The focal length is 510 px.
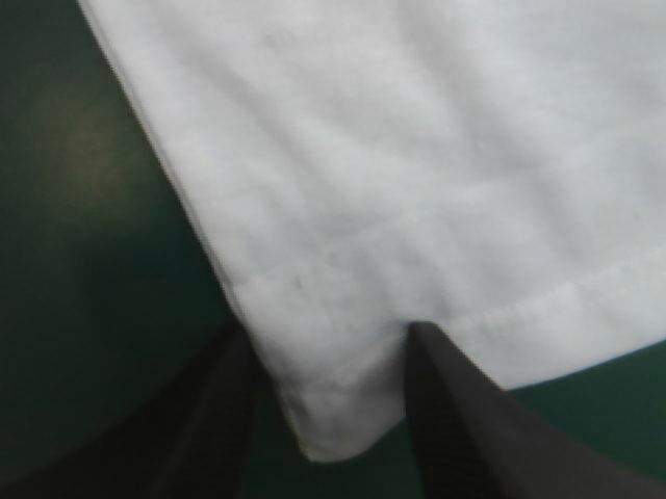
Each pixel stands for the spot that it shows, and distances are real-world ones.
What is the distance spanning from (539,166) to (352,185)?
3.9 cm

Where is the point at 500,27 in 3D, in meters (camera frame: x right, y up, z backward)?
(0.033, 0.038, -0.100)

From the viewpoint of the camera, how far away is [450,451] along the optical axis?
0.085m

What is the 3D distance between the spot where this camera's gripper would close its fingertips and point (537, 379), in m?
0.047

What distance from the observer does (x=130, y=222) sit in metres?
0.105

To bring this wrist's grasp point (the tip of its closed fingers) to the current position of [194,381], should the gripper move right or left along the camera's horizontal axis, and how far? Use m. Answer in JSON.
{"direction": "left", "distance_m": 0.025}

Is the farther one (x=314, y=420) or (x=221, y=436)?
(x=314, y=420)

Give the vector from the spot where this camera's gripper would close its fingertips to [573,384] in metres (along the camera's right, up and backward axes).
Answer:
(0.057, -0.007, -0.004)

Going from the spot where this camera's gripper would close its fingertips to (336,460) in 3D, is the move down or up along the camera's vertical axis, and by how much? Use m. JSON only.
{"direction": "down", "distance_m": 0.024}

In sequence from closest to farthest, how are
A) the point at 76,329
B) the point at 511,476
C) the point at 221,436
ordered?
the point at 511,476
the point at 221,436
the point at 76,329

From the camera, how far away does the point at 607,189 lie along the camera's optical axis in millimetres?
110

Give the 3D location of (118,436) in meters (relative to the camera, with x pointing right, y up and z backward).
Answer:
(-0.030, -0.030, -0.073)

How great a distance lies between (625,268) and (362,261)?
2.33 inches

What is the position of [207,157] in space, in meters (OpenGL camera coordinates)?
(-0.024, 0.013, -0.102)

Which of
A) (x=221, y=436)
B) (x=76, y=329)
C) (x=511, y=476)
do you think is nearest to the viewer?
(x=511, y=476)

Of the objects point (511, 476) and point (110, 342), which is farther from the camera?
point (110, 342)

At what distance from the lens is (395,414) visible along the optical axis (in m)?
0.122

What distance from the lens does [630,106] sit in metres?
0.107

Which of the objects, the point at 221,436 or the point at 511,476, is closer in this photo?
the point at 511,476

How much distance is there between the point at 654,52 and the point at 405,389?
3.43 inches

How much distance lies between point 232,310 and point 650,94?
9.8 centimetres

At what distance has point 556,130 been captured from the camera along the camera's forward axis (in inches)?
4.17

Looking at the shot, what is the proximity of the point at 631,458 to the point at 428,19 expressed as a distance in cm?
12.0

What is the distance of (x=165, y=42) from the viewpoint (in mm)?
96

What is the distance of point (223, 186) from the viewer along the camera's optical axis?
0.339 ft

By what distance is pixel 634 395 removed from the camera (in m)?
0.126

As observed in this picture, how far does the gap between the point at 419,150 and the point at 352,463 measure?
0.079 meters
